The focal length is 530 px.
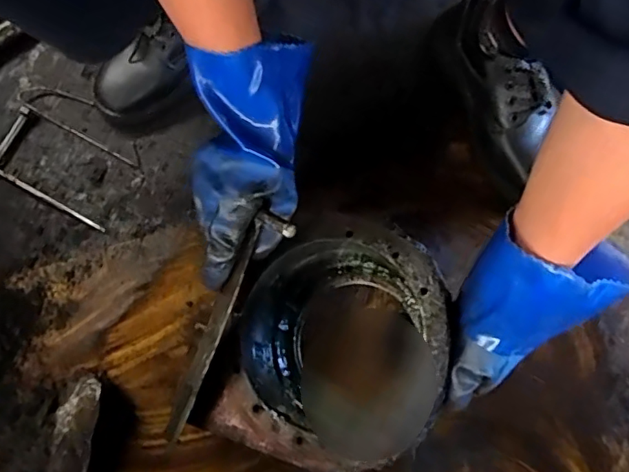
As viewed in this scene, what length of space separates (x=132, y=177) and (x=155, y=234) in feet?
0.26

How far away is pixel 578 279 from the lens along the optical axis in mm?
391

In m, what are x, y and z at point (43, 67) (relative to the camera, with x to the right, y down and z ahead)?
(-0.348, -0.216, 0.652)

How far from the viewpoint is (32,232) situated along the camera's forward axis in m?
0.61

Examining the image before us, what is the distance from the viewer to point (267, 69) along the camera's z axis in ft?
1.33

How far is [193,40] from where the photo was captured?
37.6cm

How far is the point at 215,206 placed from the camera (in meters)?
0.45

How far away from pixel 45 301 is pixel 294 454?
13.06 inches

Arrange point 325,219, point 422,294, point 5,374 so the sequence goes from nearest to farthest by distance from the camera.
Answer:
point 422,294 < point 325,219 < point 5,374

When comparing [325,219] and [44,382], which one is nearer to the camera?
[325,219]

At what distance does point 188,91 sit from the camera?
24.65 inches

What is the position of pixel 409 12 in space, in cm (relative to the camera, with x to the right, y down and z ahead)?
(12.3, -29.4, 68.7)

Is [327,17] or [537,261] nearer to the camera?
[537,261]

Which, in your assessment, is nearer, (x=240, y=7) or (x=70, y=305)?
(x=240, y=7)

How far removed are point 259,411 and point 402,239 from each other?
7.83 inches

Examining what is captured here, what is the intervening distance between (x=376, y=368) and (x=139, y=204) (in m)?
0.33

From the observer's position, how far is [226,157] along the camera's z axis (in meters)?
0.44

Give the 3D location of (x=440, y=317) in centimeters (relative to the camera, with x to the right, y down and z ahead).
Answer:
(10.4, 6.7, 45.3)

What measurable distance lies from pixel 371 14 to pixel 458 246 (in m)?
0.32

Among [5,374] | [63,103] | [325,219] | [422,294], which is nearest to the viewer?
[422,294]

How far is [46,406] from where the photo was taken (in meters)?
0.52

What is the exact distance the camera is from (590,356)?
2.013 ft

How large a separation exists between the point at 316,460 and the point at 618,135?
0.33 m
